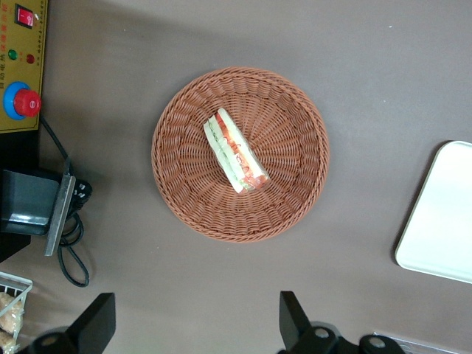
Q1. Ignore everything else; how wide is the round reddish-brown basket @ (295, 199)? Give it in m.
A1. Around 0.294 meters across.

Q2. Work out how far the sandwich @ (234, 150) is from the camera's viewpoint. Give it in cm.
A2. That's 42.8 centimeters.

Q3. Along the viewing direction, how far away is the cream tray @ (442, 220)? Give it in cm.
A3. About 55.3 centimeters from the camera.

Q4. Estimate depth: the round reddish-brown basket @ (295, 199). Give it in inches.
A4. Approximately 20.3 inches.

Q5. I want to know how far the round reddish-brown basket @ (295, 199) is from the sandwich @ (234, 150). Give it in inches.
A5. Roughly 6.3 inches.

